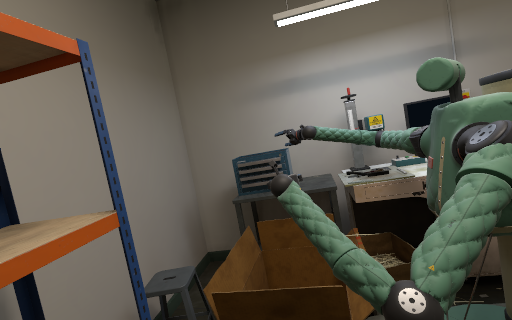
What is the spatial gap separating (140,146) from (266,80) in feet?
4.062

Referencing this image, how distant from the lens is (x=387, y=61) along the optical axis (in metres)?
2.330

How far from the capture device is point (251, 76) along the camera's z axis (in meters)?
2.554

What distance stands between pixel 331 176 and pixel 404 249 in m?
0.781

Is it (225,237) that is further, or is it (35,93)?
(225,237)

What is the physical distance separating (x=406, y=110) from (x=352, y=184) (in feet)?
2.836

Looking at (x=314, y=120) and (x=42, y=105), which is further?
(x=314, y=120)

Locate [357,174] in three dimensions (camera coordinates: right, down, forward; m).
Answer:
(0.717, 0.102, 1.962)

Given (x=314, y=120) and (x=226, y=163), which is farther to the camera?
(x=226, y=163)

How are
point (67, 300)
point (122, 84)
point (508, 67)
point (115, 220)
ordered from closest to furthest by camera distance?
point (115, 220) < point (67, 300) < point (122, 84) < point (508, 67)

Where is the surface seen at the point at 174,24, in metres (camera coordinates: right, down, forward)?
(-0.773, -1.285, 2.632)

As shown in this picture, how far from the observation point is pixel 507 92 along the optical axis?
0.889 metres

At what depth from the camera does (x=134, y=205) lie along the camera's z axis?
1.848 m

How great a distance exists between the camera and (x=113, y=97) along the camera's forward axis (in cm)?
182.3

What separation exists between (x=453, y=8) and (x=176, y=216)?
9.193ft

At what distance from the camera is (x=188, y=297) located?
4.723 feet

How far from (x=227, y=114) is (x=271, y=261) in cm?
137.9

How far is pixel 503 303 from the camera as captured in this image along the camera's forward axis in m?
1.500

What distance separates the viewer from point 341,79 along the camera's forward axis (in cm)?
241.4

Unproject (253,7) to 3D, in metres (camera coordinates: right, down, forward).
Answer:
(-0.022, -1.363, 2.481)

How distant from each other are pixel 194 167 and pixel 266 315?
6.037ft

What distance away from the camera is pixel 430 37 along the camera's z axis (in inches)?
88.65

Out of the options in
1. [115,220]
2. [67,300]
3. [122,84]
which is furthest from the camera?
[122,84]
